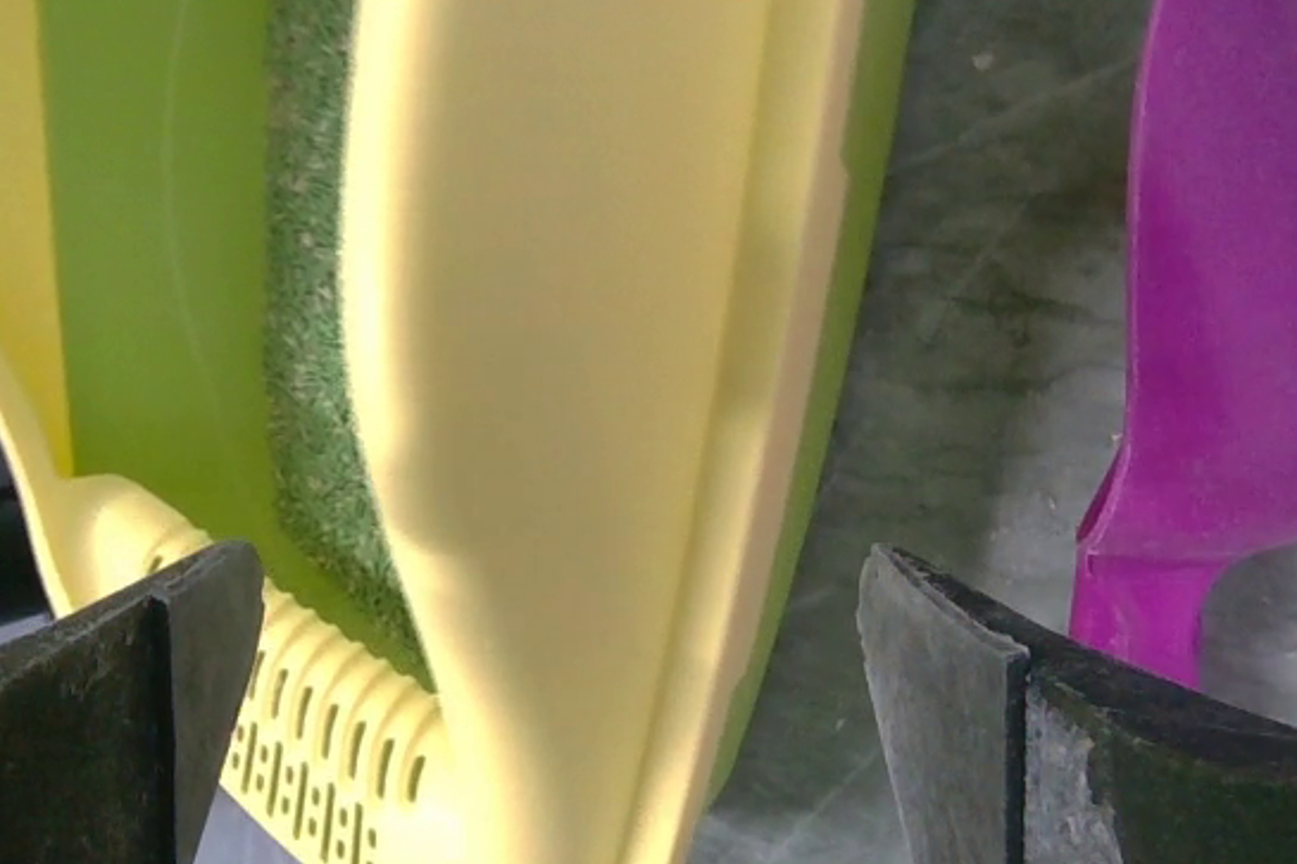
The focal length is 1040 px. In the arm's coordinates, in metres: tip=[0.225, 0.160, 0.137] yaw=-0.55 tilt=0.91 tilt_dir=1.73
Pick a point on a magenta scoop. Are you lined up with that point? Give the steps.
Magenta scoop: at (1276, 379)
Going straight down, the gripper lands at: (736, 495)
Offset right in the picture ≈ 0.075 m
Offset up in the picture ≈ 0.026 m
Picture right, in the arm's axes = (cos(yaw), sin(yaw)) = (cos(-0.55), sin(-0.55)) = (0.853, -0.523)
Picture up, in the arm's axes = (-sin(yaw), cos(yaw)) = (0.523, 0.853)
Move = offset right × picture right + offset up × picture up = 0.075 × (0.853, -0.523) + 0.026 × (0.523, 0.853) = (0.078, -0.017) m
New position = tip + move = (0.225, 0.160) + (0.078, -0.017) = (0.303, 0.143) m
Distance to move = √(0.078² + (-0.017)²) = 0.080 m
Lined up (within 0.02 m)? 0.080 ≥ 0.02, so no
